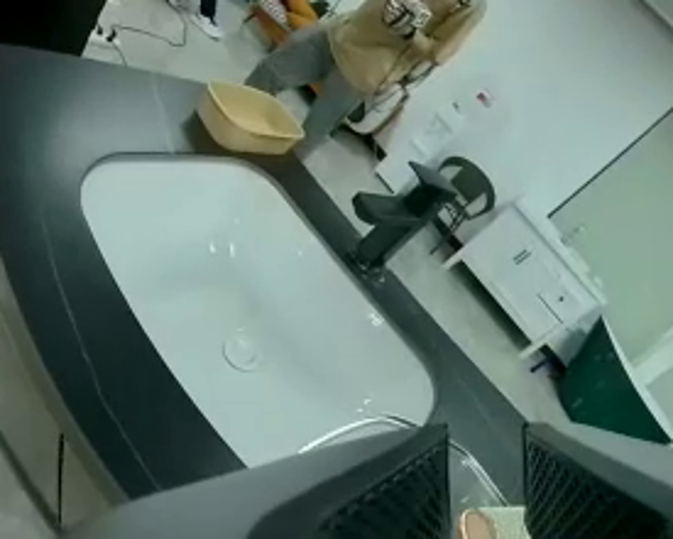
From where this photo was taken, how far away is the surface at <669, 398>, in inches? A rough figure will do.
94 in
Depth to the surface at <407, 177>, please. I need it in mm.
3099 mm
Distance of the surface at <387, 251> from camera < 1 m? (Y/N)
Y
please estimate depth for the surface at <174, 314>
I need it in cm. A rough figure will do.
50 cm
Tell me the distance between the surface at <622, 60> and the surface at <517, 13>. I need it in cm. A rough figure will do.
106 cm
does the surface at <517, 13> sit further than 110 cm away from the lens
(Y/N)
Y
